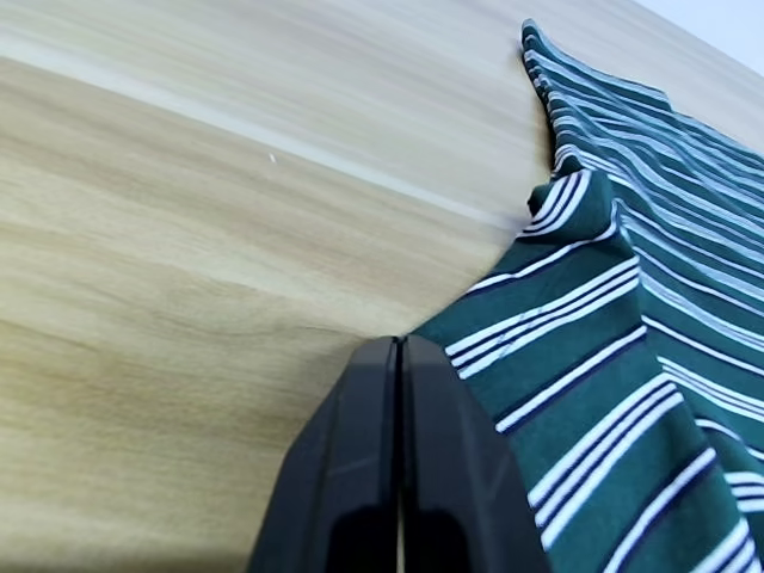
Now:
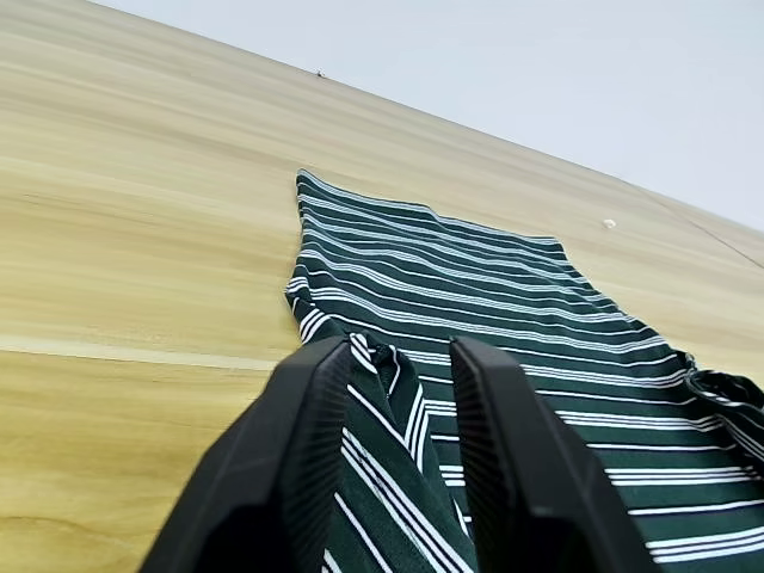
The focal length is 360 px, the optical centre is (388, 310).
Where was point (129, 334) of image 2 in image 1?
[412, 175]
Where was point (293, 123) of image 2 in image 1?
out of view
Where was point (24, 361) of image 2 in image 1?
[325, 179]
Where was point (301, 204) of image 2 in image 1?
[531, 63]
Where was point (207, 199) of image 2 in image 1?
[437, 39]
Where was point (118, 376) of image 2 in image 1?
[418, 219]
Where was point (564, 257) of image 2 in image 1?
out of view
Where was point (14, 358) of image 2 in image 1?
[315, 174]
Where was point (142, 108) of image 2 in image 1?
out of view
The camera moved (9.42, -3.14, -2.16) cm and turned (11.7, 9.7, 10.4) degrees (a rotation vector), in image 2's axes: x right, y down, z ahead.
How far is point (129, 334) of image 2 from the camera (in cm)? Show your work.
In image 1: (412, 175)
Lens distortion: small
With the camera's turn undone = (412, 175) rotated by (-11.7, -9.7, -10.4) degrees = (334, 256)
Shift in x = 334 - 129 = 205 px
Pixels from centre = 334 - 388 = -54 px
Depth = (focal length * move right - pixels from centre * move ahead) / shift = (360 * 9.42 - (-54) * (-2.16)) / 205 = (3391.2 - 116.64) / 205 = 3274.56 / 205 = 16.0 cm
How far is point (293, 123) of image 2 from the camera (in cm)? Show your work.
In image 1: out of view, so can't triangulate
Depth ≈ 43.1 cm
